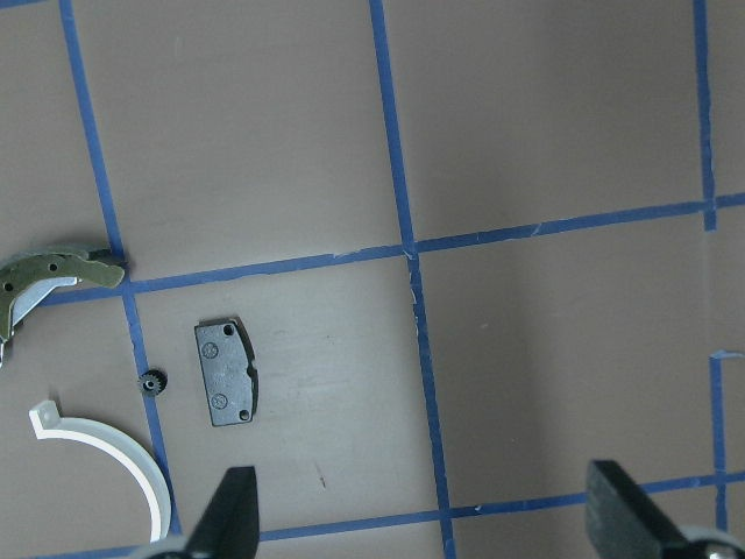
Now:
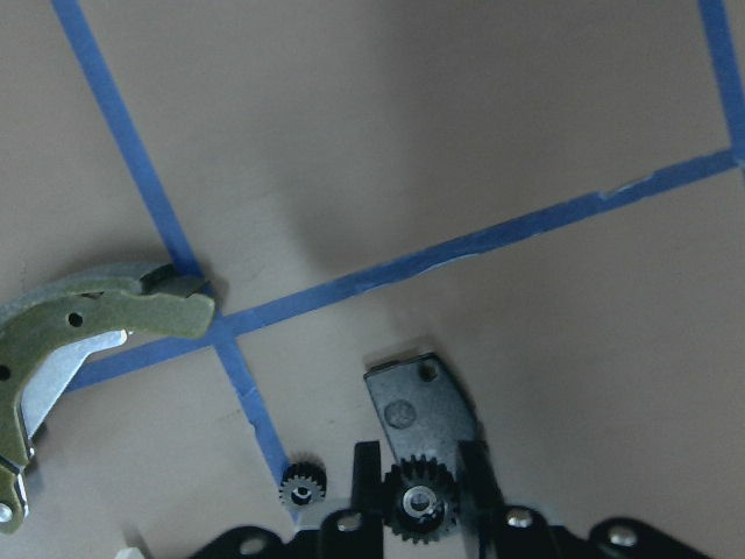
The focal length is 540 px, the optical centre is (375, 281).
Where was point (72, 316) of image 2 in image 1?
[52, 265]
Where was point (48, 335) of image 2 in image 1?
[37, 272]
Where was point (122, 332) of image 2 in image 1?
[75, 278]
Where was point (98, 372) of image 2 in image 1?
[58, 298]
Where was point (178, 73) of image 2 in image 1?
[133, 158]
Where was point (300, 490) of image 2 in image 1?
[149, 383]
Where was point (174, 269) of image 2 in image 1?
[109, 252]
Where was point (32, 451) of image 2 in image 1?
[12, 333]
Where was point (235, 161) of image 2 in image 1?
[152, 204]
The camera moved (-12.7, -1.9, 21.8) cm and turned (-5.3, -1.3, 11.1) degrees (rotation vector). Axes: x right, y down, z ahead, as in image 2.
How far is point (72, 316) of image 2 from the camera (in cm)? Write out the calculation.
Match in image 1: (52, 265)
Lens distortion: small
Without the rotation = (52, 265) rotated by (5.3, 1.3, -11.1) degrees = (66, 276)
Parallax in y = 276 - 316 = -40 px
Pixels from centre = 276 - 281 = -5 px
Depth = (focal length * move down - pixels from centre * move ahead) / parallax = (540 * (-1.9) - (-5) * 21.8) / (-40) = (-1026 - (-109)) / (-40) = -917 / (-40) = 22.9 cm
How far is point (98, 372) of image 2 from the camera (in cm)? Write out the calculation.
Match in image 1: (58, 298)
Lens distortion: small
Without the rotation = (58, 298) rotated by (5.3, 1.3, -11.1) degrees = (80, 307)
Parallax in y = 307 - 372 = -65 px
Pixels from centre = 307 - 281 = 26 px
Depth = (focal length * move down - pixels from centre * move ahead) / parallax = (540 * (-1.9) - 26 * 21.8) / (-65) = (-1026 - 566.8) / (-65) = -1592.8 / (-65) = 24.5 cm
